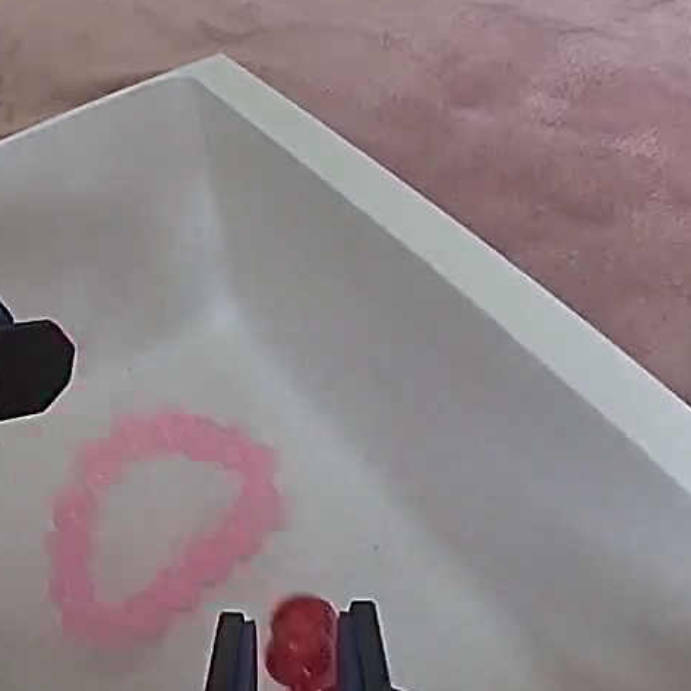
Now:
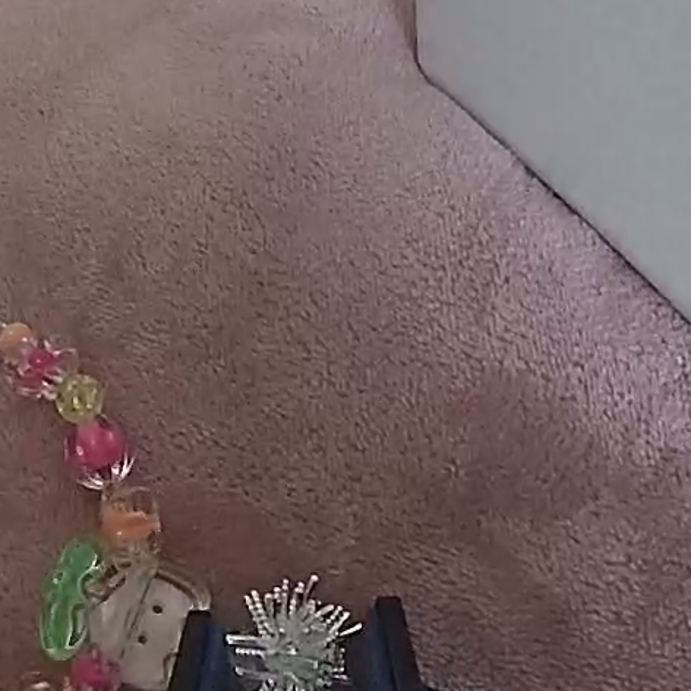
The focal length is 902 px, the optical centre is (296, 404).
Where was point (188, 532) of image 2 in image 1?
out of view
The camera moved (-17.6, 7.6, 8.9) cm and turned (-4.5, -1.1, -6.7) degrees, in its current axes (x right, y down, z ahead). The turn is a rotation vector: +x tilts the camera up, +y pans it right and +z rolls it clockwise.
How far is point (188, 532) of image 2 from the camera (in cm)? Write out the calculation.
Match in image 1: out of view, so can't triangulate
Depth by eye: about 12.9 cm
